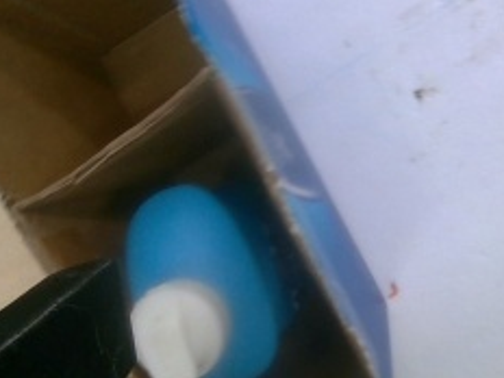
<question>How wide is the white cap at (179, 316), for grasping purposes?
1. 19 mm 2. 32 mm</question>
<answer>2.</answer>
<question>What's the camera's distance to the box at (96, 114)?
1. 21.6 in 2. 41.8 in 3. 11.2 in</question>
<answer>3.</answer>
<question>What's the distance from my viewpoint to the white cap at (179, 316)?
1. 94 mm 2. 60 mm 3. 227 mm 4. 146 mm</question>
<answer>4.</answer>
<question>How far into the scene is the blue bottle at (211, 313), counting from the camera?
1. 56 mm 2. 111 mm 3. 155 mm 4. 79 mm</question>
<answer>3.</answer>
